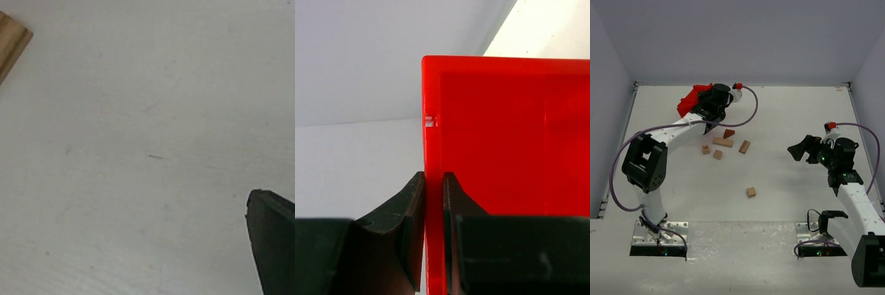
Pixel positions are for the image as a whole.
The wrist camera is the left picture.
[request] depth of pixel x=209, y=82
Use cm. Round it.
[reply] Somewhere near 29 centimeters.
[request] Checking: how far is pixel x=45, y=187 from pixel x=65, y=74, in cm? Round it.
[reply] Roughly 8 centimeters in a straight line.
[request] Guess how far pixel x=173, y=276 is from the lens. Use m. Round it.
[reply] Roughly 0.28 meters from the viewpoint.
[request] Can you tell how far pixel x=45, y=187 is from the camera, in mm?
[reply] It's 327 millimeters away.
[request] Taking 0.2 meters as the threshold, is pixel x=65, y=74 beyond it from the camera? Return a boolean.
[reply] true
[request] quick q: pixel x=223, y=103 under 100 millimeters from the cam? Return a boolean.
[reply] false
